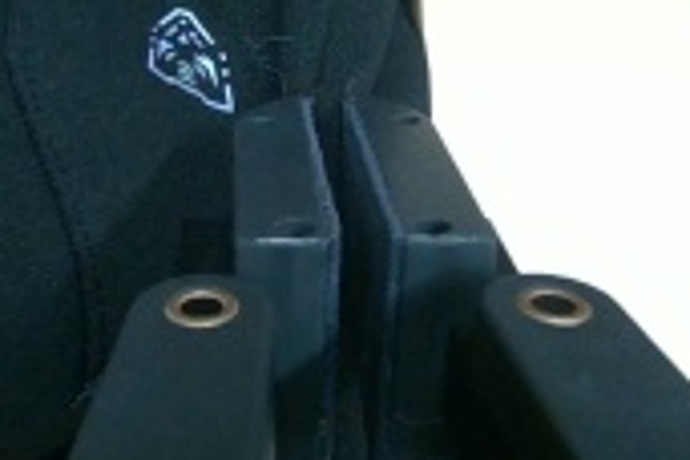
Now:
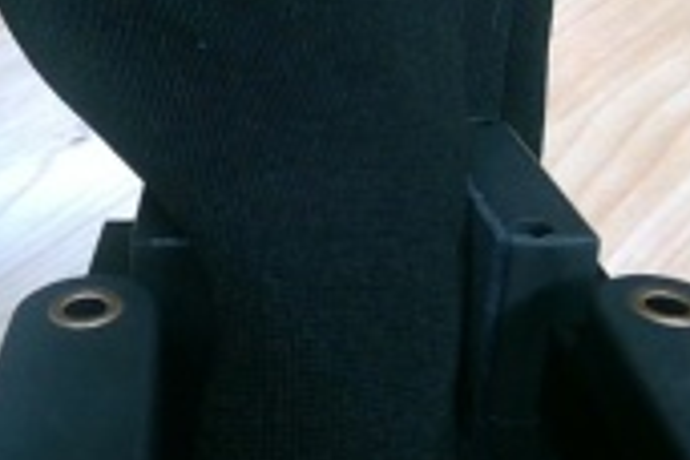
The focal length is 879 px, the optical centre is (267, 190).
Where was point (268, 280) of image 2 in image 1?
moved
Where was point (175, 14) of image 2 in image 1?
moved
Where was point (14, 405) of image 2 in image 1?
on the gripper
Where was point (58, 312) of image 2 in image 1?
on the gripper
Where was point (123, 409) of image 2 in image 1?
on the gripper
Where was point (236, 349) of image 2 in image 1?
moved
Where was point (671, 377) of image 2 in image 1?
on the gripper
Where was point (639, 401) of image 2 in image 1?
on the gripper
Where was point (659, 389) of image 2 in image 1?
on the gripper
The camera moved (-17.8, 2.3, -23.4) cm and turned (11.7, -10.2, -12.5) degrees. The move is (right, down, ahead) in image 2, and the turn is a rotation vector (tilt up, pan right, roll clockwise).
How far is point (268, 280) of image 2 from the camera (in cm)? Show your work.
Same point in image 1: it moved, so can't triangulate
Estimated depth ≈ 8.6 cm
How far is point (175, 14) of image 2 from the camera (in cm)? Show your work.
Same point in image 1: it moved, so can't triangulate
Estimated depth ≈ 8.7 cm
